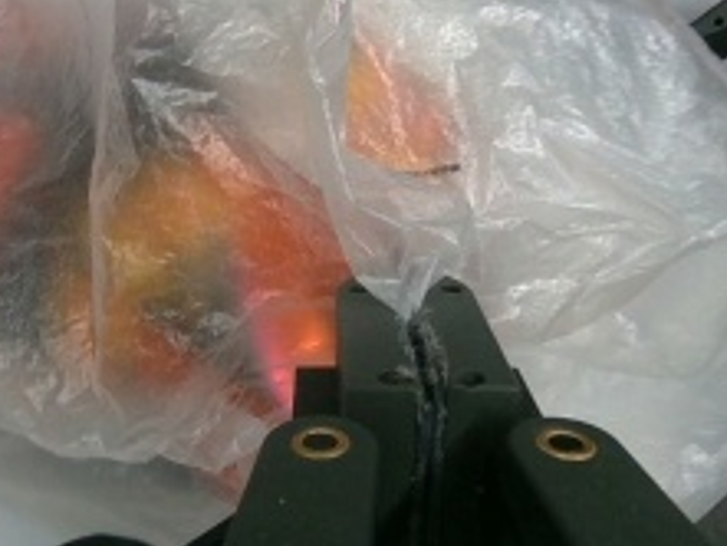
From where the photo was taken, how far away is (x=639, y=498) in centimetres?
6.5

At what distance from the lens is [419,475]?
82mm

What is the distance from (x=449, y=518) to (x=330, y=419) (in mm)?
19

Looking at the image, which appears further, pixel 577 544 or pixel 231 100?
pixel 231 100

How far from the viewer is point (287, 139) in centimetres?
14.0

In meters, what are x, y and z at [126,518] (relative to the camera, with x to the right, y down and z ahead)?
(-0.071, 0.073, 0.209)

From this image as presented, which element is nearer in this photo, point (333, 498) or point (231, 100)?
point (333, 498)

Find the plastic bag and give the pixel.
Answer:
(560, 136)

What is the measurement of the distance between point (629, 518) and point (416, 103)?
4.10 inches

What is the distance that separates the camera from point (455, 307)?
4.06 inches

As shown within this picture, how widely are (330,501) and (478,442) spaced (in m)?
0.023

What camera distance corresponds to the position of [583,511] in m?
0.063

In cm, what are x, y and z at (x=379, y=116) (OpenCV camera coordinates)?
(0.3, -3.2, 14.6)

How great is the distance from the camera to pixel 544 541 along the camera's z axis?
65 millimetres

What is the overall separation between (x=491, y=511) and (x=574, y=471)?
1.4cm

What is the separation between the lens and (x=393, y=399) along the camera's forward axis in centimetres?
8.0

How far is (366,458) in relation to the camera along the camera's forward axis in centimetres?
7.0
